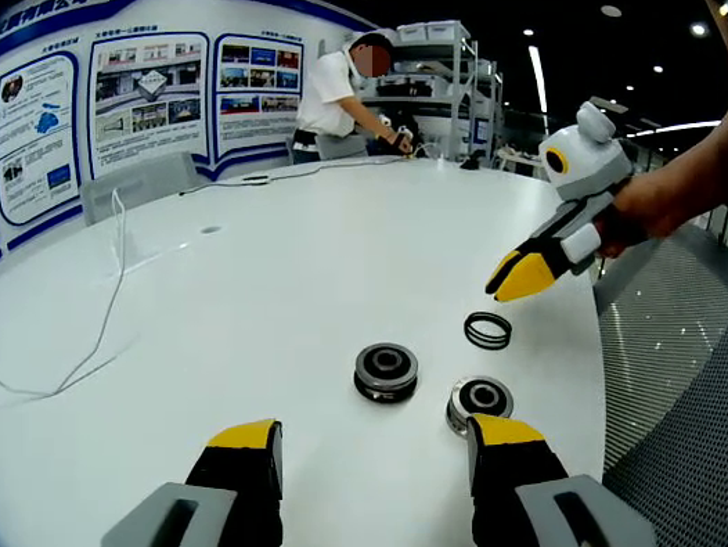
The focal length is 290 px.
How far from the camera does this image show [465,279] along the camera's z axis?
13.07 inches

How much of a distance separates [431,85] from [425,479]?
2.70 meters

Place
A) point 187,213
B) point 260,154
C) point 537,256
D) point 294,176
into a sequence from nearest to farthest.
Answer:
point 537,256
point 187,213
point 294,176
point 260,154

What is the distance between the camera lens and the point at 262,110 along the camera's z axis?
85.85 inches

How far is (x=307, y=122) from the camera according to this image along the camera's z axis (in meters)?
1.44

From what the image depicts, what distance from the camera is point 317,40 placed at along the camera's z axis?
2.27m

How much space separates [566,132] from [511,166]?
218.50 inches

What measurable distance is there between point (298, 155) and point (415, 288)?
1532 mm

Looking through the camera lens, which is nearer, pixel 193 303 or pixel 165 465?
pixel 165 465

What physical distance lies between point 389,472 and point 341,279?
22.3 cm

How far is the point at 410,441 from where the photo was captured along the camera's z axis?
153 millimetres

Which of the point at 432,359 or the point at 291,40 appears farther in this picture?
the point at 291,40

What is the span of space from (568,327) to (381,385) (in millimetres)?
212

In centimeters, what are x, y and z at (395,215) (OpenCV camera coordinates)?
(5.9, -11.1, 55.1)

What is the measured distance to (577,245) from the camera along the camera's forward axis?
0.18 metres

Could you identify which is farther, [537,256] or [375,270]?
[375,270]

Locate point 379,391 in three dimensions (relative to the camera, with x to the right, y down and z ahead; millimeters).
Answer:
(10, 74, 174)

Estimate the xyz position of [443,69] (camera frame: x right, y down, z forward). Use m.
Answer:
(1.025, -2.707, 3.094)

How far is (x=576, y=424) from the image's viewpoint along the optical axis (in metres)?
0.15

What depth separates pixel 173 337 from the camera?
0.23 meters

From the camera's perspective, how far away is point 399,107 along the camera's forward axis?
101.34 inches

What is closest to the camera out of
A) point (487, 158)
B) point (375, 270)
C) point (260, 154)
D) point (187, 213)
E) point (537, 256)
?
point (537, 256)

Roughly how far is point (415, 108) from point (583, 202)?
296.1cm
